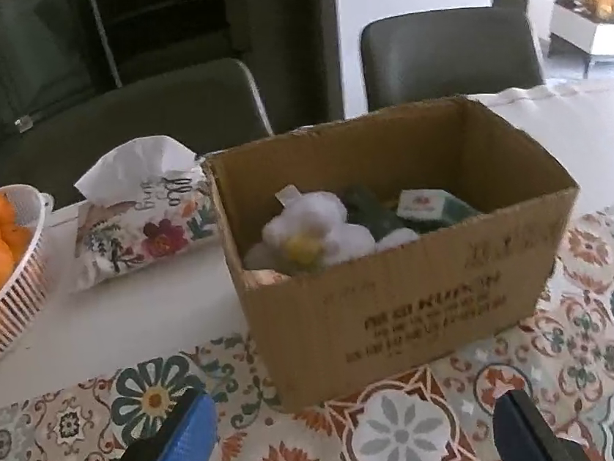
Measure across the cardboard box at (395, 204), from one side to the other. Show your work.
True span ≈ 20.2 cm
Edge pixels: (368, 114), (442, 355)
Span in pixels = sqrt((442 - 368)^2 + (355 - 114)^2) = 252 px
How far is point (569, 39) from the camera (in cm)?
223.2
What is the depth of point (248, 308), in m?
0.24
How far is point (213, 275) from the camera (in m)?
0.44
